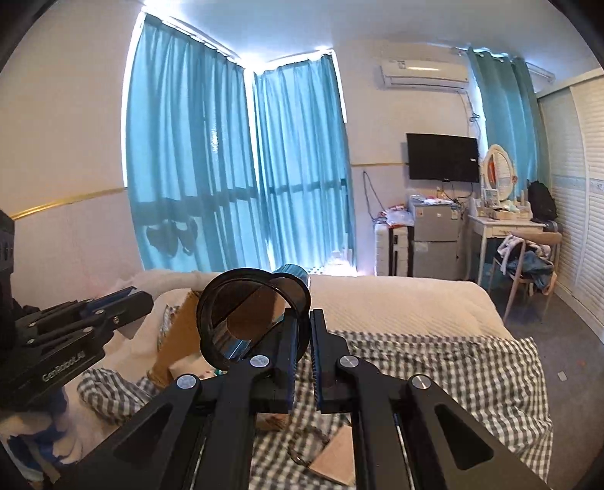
For this image, determine the depth of the brown card seen at (338, 453). Round it. Spell it out.
Answer: Twenty-five centimetres
Pixel (406, 114): more than 70 centimetres from the lens or not? Write 1 for yes and 0 for no.
Answer: 1
How far away does pixel (343, 162) sit from the point where this was shot? Round it. Spell it out.
Answer: Two hundred seventeen centimetres
